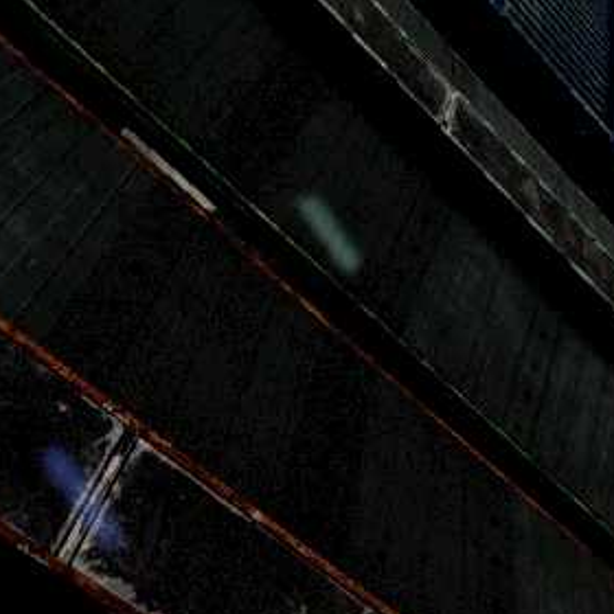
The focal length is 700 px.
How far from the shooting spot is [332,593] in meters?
2.45

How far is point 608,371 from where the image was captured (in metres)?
5.12

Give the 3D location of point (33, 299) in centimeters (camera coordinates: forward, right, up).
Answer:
(237, -96, 2)

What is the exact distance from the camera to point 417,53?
189 inches

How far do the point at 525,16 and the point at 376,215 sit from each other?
701 cm

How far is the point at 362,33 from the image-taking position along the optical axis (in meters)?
4.41

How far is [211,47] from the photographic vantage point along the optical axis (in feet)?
12.4

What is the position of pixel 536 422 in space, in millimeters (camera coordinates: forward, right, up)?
(4461, 1371, -722)

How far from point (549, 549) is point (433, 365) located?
1191 millimetres

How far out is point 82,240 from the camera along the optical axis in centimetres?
268

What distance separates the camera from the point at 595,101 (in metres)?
10.3

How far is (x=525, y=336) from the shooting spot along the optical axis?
4.67 m

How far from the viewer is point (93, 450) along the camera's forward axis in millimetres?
2066

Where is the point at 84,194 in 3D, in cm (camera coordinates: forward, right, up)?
(283, -93, 46)
